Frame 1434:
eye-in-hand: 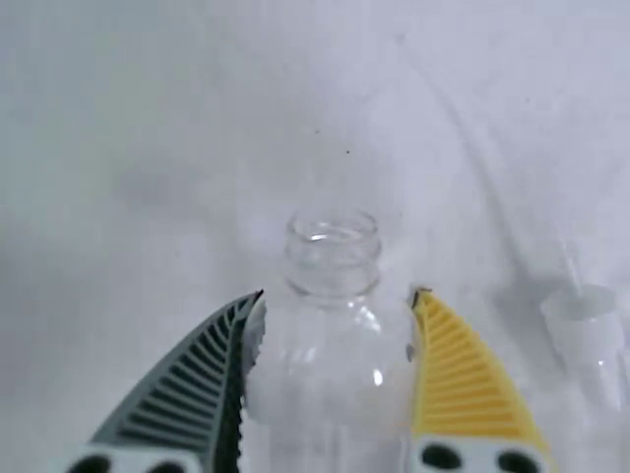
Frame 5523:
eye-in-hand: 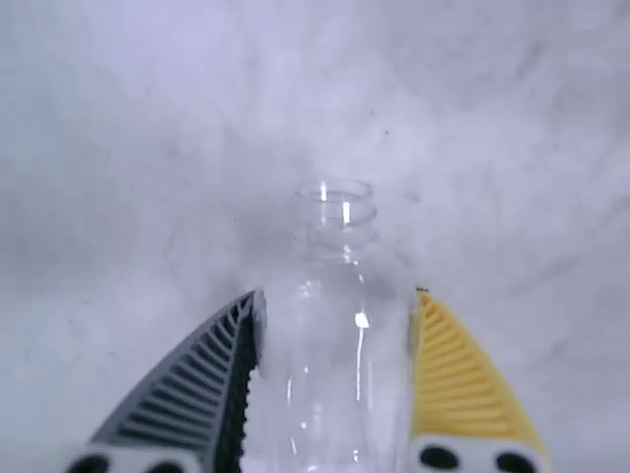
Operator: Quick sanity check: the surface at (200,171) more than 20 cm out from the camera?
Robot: no
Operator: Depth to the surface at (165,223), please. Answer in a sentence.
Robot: It's roughly 13.1 cm from the lens.
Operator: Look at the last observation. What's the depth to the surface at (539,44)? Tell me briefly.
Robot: Looks like 11.1 cm.
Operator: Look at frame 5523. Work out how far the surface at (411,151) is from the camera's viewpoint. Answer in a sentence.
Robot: The camera is 12.1 cm from the surface at (411,151).
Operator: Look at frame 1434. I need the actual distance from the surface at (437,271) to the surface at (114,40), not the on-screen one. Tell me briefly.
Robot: Around 13.4 cm, point to point.
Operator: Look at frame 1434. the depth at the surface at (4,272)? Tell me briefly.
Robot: Around 14.7 cm.
